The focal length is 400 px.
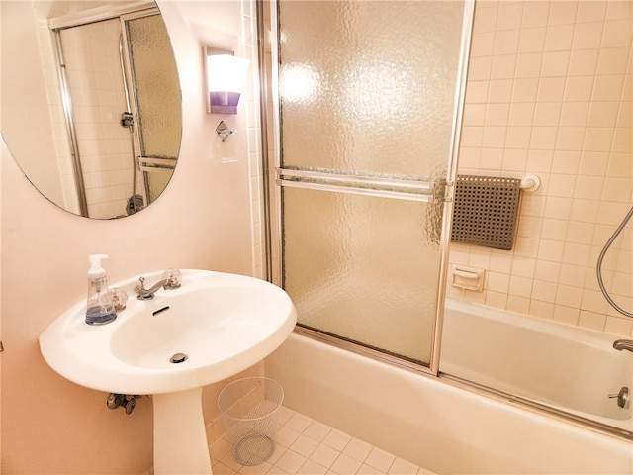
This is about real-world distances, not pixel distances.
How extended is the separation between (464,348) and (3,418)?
1.94m

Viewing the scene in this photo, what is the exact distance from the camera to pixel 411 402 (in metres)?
1.53

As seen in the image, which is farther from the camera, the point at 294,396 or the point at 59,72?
the point at 294,396

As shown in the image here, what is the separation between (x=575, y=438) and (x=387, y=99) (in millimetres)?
1230

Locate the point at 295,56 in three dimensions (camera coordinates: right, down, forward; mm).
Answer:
(-80, -675, 1504)

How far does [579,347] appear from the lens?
1.90 metres

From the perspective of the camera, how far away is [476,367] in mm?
2096

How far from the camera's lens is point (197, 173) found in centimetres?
144

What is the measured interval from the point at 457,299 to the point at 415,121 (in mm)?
1330

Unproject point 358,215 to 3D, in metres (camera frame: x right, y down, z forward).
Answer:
(0.16, -0.08, 1.50)

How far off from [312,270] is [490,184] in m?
1.04

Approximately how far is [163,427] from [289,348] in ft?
2.42

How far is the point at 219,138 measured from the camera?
1496mm

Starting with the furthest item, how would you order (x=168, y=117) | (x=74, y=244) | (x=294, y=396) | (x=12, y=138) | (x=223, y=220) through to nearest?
(x=294, y=396), (x=223, y=220), (x=168, y=117), (x=74, y=244), (x=12, y=138)

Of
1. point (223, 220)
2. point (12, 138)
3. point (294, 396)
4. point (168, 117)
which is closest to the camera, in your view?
point (12, 138)

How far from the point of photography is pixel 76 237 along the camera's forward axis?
1108 mm

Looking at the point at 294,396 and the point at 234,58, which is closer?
the point at 234,58

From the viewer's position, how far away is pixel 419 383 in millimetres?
1495

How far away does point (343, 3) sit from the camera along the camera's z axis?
1.35 metres

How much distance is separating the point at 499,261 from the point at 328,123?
4.21 ft

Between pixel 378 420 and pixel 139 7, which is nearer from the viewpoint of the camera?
pixel 139 7

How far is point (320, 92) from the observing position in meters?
1.48

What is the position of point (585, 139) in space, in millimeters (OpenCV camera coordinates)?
(1227, -450, 1837)
